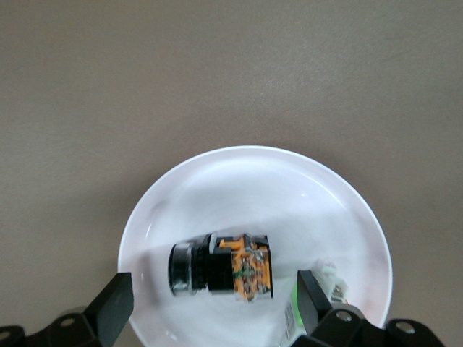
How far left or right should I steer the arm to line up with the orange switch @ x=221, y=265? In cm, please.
right 0.3
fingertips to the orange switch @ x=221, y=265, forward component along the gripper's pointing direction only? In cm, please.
2.1
